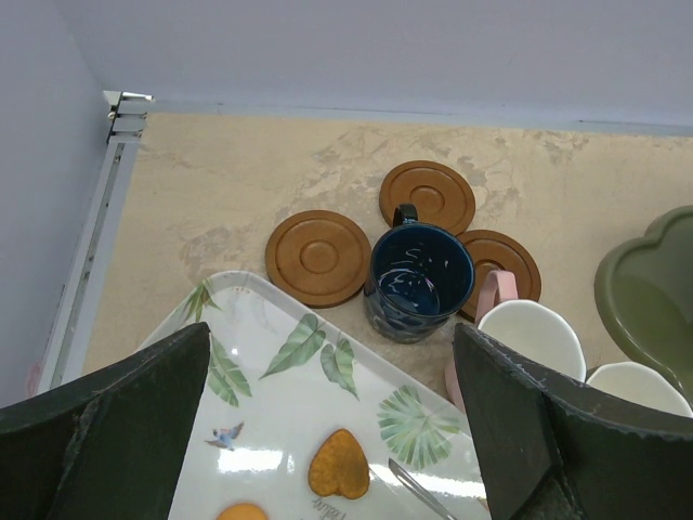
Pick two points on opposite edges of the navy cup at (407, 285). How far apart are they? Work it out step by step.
Real span ≈ 11.1 cm
Opposite edges: (375, 328), (448, 232)
Span in the image = sqrt((448 - 375)^2 + (328 - 232)^2) = 121 px
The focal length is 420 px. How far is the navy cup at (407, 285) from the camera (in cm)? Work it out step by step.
Distance = focal length * real span / span in the image = 420 * 11.1 / 121 = 38.5 cm
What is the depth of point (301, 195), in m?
0.48
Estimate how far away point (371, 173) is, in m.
0.50
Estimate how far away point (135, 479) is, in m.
0.10
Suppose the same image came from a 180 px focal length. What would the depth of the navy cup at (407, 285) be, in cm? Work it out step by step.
Distance = focal length * real span / span in the image = 180 * 11.1 / 121 = 16.5 cm
